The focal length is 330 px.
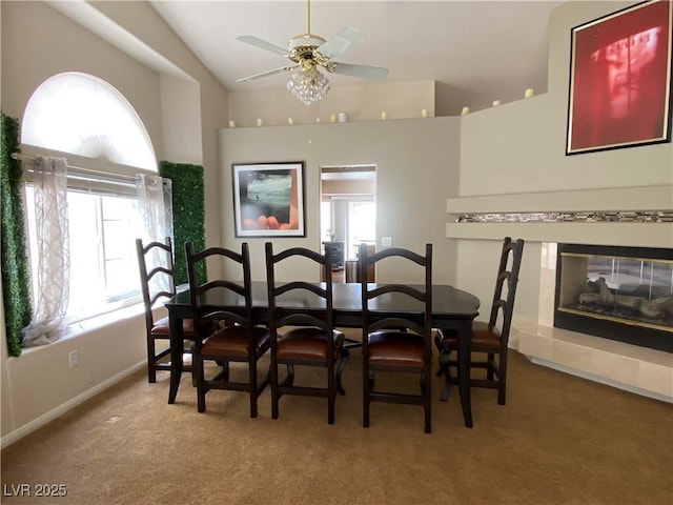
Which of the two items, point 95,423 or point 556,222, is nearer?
point 95,423

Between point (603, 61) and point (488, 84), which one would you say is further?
point (488, 84)

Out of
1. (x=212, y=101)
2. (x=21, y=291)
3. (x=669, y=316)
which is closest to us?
(x=21, y=291)

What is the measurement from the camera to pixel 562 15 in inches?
121

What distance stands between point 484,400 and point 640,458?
88 cm

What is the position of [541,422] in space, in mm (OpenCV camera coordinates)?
(1387, 1152, 2260)

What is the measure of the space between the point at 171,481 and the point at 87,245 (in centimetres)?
230

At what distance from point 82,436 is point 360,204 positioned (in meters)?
8.32

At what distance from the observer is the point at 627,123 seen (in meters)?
2.75

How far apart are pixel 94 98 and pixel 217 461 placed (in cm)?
322

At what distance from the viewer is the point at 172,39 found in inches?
141

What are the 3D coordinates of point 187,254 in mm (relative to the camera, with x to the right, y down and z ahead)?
(-1003, 11, 2246)

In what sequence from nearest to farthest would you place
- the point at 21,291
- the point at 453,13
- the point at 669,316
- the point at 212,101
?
the point at 21,291, the point at 669,316, the point at 453,13, the point at 212,101

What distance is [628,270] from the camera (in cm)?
294

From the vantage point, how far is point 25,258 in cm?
220

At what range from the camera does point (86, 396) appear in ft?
8.50

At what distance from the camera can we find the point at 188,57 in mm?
3834

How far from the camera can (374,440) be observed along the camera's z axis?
2.08 metres

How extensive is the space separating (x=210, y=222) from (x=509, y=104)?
373cm

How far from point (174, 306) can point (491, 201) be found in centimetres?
323

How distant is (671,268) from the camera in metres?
2.67

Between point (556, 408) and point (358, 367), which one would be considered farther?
point (358, 367)

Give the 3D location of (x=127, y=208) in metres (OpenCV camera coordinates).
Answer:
(-2.19, -0.46, 3.49)
